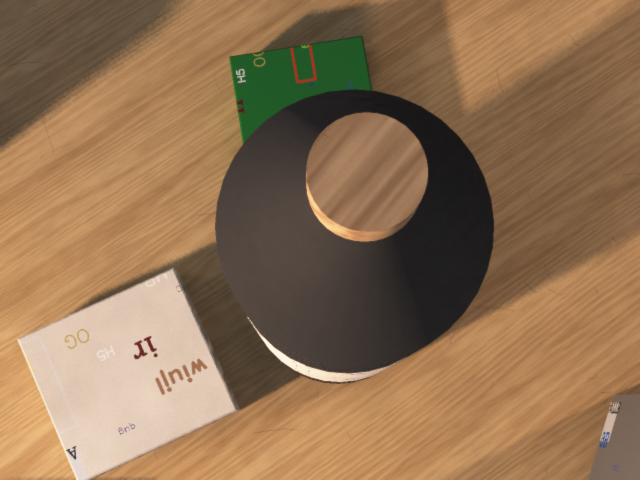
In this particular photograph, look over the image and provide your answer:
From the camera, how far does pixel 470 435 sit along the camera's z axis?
0.573m

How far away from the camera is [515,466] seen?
1.873 ft

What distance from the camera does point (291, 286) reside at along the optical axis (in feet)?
1.061

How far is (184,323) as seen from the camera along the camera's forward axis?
55.3 cm

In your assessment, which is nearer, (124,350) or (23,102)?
(124,350)

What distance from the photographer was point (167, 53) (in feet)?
1.976

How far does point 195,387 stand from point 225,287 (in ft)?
0.197

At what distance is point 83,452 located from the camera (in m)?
0.543

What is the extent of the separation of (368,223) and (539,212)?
1.095 ft

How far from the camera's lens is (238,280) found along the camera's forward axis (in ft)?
1.128

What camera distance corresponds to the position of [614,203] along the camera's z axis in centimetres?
59.2

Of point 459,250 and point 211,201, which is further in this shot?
point 211,201

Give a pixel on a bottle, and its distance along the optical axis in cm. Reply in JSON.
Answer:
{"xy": [353, 232], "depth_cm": 27.7}

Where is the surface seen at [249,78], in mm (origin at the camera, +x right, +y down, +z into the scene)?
(-36, -82, 571)

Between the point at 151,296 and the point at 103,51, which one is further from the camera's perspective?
the point at 103,51

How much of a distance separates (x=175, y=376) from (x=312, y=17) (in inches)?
8.13

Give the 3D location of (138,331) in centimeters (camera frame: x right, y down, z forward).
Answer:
(-8.9, 4.5, 55.2)

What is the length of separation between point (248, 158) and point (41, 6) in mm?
308
